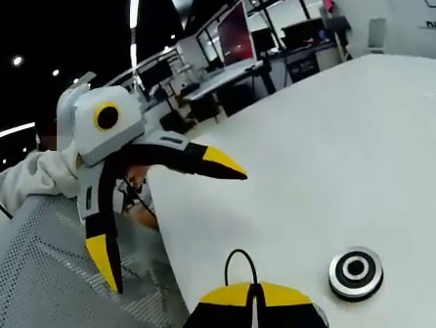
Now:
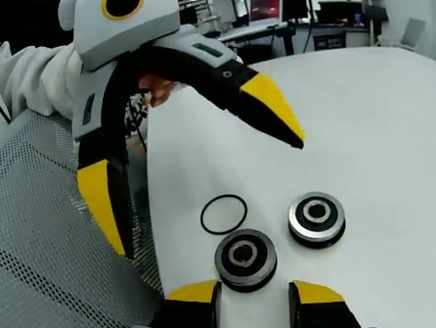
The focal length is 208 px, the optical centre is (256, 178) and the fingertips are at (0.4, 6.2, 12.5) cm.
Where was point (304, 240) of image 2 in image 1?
[345, 297]
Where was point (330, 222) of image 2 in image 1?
[369, 277]
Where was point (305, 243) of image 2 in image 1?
[346, 298]
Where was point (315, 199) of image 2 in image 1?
[352, 255]
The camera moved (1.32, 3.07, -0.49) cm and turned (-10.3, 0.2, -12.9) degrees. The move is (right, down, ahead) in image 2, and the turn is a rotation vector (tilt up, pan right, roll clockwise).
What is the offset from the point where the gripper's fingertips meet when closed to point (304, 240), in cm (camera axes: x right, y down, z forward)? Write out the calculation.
In image 1: (345, 297)
Lens distortion: too large to triangulate
Depth by eye ≈ 14.0 cm
Right of the camera ≈ 3.4 cm
Down from the camera ≈ 4.4 cm
Offset = (right, down, depth) - fingertips = (3.4, 4.4, 14.0) - (0.4, 6.2, 12.5) = (3.0, -1.8, 1.5) cm
Between the fingers? maybe
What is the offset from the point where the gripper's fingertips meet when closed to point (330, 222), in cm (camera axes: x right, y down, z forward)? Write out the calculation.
In image 1: (369, 277)
Lens distortion: too large to triangulate
Depth by eye ≈ 13.6 cm
Right of the camera ≈ 5.2 cm
Down from the camera ≈ 3.1 cm
Offset = (right, down, depth) - fingertips = (5.2, 3.1, 13.6) - (0.4, 6.2, 12.5) = (4.8, -3.1, 1.1) cm
Between the fingers? no
